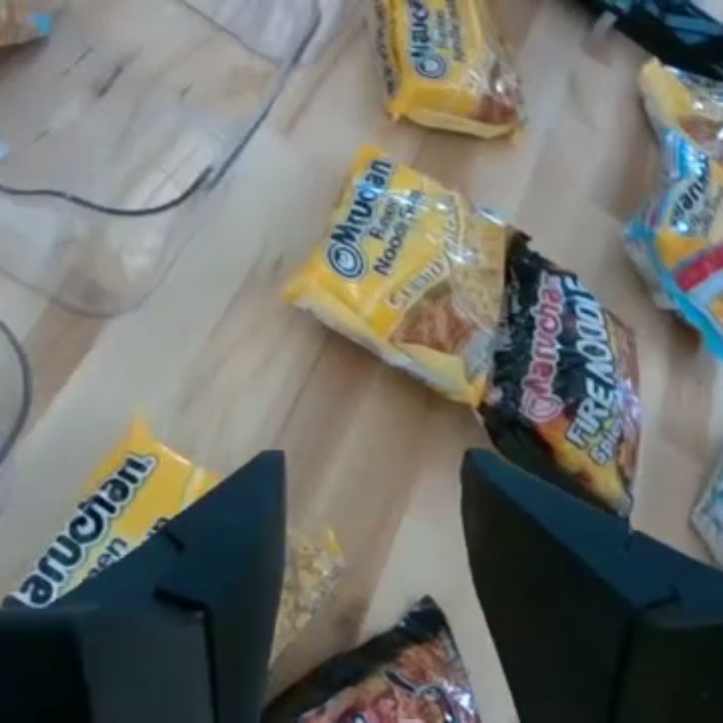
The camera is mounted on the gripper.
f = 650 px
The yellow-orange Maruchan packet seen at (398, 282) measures 100 mm across.
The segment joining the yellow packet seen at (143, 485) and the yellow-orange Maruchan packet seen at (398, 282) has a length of 160 mm.
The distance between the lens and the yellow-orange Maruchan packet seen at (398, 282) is 332 mm.
